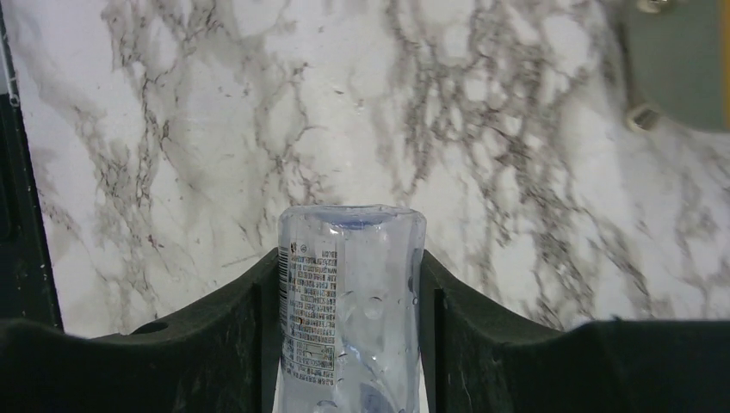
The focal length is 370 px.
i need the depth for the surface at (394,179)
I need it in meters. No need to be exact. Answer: approx. 0.31 metres
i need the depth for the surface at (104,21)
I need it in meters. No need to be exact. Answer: approx. 0.29 metres
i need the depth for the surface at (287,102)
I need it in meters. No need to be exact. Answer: approx. 0.30 metres
